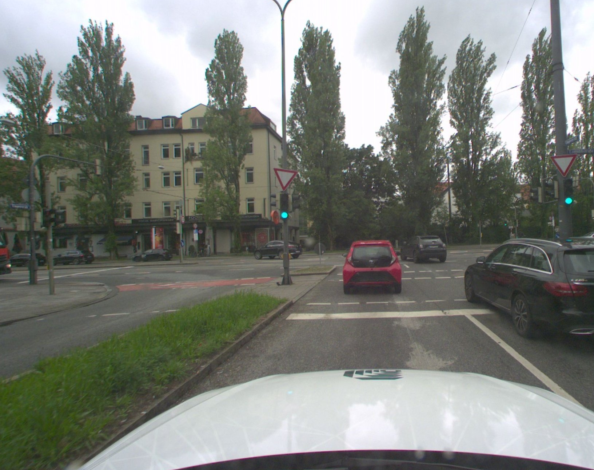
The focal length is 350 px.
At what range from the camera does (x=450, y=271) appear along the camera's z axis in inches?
558

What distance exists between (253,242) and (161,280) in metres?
37.2

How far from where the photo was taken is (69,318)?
924 cm

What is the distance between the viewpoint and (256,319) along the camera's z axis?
6200 millimetres

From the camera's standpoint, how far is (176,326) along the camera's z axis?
17.3ft

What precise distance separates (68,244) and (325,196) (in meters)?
39.8

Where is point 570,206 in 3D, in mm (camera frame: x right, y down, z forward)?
(40577, -4219, 45448)

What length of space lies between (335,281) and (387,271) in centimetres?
355

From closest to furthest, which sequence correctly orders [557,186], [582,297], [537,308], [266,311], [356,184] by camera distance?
[582,297] → [537,308] → [266,311] → [557,186] → [356,184]

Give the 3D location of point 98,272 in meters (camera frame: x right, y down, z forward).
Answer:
(-12.03, 2.33, 25.22)

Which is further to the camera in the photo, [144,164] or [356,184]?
[356,184]

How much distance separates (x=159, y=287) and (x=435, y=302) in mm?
10683

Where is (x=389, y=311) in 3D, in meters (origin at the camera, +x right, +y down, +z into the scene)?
(1.91, 1.53, 6.94)

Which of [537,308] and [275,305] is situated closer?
[537,308]

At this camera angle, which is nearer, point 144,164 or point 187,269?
point 187,269

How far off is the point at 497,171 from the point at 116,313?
151 ft

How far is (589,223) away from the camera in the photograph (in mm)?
44232

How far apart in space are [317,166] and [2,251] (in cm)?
2861

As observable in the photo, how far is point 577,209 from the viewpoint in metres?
44.4

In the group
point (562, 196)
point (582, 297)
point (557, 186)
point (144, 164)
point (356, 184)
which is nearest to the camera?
point (582, 297)

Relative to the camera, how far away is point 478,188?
45.4 metres

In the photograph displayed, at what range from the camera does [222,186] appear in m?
53.8

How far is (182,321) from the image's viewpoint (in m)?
5.52
